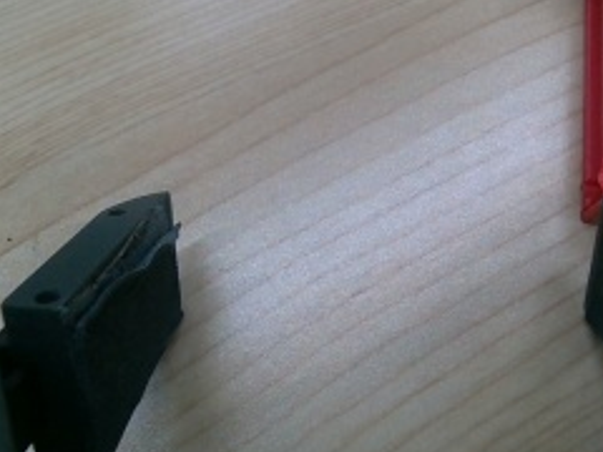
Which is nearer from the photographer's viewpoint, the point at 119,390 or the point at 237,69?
the point at 119,390

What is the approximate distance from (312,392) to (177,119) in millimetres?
63

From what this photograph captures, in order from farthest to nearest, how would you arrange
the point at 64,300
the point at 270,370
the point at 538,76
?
1. the point at 538,76
2. the point at 270,370
3. the point at 64,300

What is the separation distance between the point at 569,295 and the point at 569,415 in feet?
0.071

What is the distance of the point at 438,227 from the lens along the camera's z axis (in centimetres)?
10.6

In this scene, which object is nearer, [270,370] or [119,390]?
[119,390]

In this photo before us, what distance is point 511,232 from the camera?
0.104m

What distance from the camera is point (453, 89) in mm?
117

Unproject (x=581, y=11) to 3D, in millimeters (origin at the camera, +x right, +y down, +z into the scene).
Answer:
(66, -51, 124)

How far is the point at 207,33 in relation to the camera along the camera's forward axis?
126mm

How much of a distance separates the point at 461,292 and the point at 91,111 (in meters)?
0.086

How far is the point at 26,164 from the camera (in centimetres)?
11.5

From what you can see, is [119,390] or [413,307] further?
[413,307]

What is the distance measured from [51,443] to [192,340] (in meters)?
0.035

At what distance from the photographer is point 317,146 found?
0.113 meters

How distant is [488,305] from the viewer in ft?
0.326

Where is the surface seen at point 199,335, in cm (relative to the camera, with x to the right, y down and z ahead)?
(-1.8, 2.0, 10.0)

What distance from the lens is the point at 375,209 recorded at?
10.8cm

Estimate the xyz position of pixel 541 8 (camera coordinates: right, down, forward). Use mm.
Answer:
(57, -51, 124)

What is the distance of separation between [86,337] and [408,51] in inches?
3.62

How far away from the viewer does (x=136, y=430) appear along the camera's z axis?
95 mm

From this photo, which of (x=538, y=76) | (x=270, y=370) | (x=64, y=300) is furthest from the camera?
(x=538, y=76)
